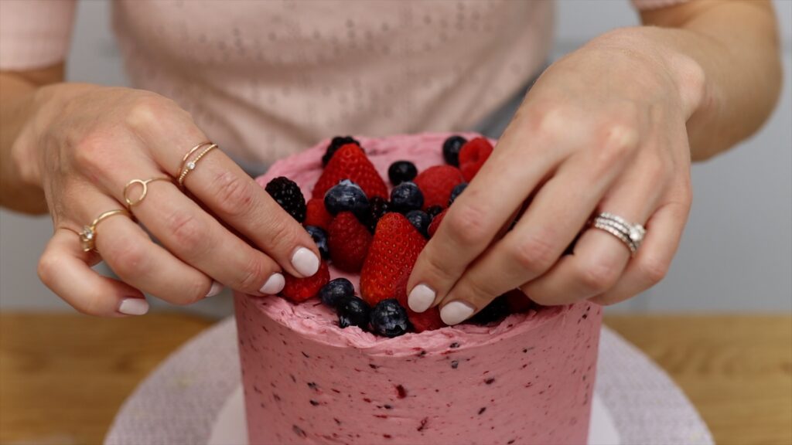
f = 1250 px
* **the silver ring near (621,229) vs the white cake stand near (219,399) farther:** the white cake stand
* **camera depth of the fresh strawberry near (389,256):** 544 millimeters
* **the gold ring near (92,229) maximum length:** 23 millimeters
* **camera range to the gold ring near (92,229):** 516 millimeters
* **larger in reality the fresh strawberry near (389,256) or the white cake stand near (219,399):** the white cake stand
